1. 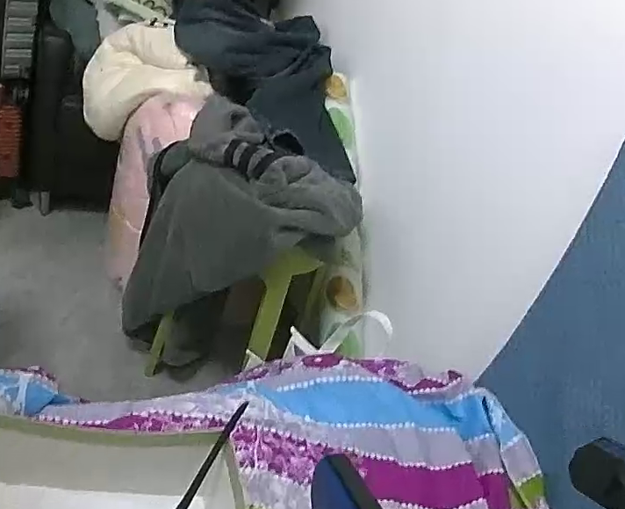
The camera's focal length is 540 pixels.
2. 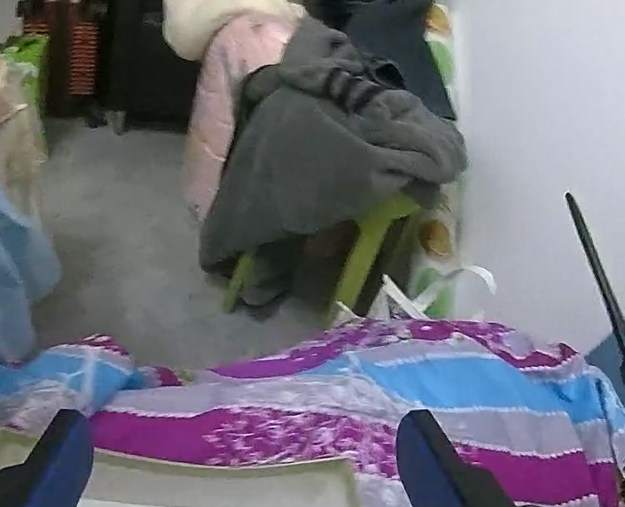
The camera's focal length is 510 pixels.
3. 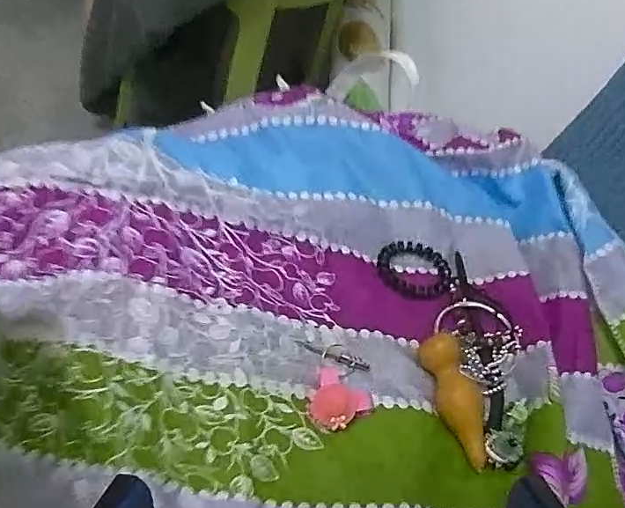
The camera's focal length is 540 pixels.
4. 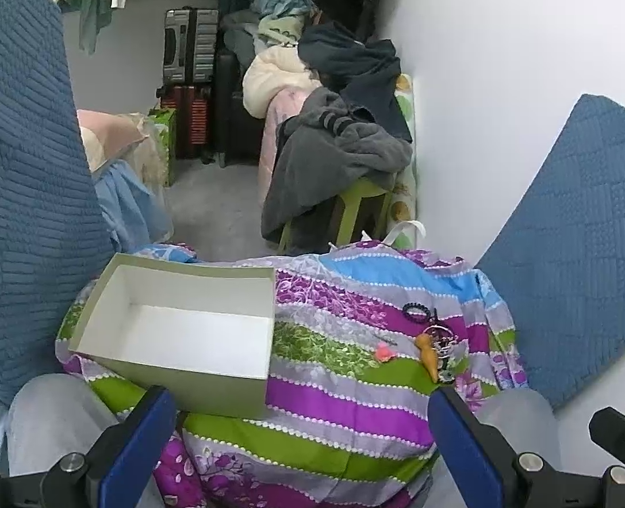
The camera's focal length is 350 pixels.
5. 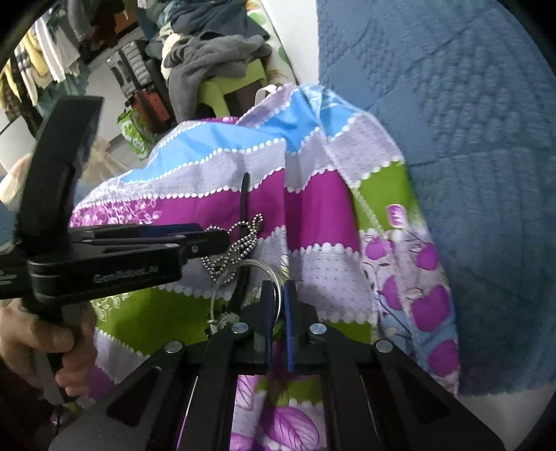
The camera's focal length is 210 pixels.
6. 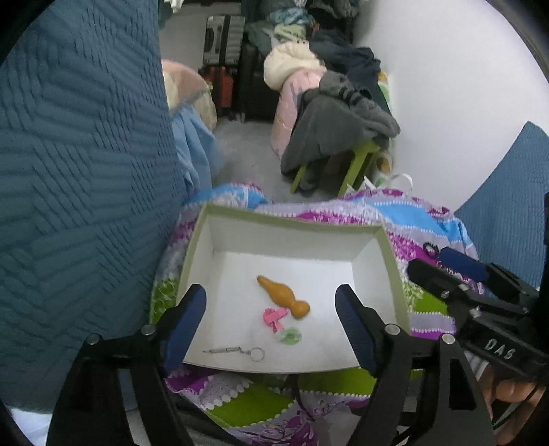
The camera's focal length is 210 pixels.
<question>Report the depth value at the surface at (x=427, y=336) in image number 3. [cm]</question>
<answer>35.0 cm</answer>
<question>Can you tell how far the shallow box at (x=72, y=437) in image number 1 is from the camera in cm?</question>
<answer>39.0 cm</answer>
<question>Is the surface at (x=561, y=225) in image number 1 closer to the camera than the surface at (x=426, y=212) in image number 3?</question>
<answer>no</answer>
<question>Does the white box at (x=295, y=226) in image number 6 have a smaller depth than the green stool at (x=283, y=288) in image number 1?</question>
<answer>yes</answer>
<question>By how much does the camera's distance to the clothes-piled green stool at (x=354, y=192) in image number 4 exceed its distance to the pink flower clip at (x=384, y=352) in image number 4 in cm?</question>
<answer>43.2 cm</answer>
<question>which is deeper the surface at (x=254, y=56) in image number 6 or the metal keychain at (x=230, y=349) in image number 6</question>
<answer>the surface at (x=254, y=56) in image number 6</answer>
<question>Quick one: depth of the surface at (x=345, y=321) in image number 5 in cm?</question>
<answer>12.6 cm</answer>
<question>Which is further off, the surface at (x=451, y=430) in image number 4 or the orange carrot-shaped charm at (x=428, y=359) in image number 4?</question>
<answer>the orange carrot-shaped charm at (x=428, y=359) in image number 4</answer>
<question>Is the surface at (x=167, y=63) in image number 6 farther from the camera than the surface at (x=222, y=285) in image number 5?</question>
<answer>yes</answer>
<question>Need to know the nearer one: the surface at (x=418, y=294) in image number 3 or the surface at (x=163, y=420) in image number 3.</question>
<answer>the surface at (x=163, y=420) in image number 3</answer>
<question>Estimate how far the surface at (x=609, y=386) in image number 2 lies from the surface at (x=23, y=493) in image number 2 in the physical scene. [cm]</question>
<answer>65.9 cm</answer>
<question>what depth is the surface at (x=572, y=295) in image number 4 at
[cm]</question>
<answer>46.0 cm</answer>
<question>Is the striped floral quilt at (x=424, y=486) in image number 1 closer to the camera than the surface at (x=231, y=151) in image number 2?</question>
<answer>yes</answer>
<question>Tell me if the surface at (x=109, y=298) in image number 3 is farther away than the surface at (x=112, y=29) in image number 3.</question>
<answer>no</answer>
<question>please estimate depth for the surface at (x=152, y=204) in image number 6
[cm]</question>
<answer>22.3 cm</answer>
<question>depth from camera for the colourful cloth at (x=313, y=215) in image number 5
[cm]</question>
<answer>15.8 cm</answer>
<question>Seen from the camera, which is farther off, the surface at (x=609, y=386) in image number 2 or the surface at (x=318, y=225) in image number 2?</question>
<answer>the surface at (x=318, y=225) in image number 2</answer>
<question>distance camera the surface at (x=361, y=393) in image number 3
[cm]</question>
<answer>30.1 cm</answer>
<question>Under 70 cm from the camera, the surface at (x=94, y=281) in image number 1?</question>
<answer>no</answer>
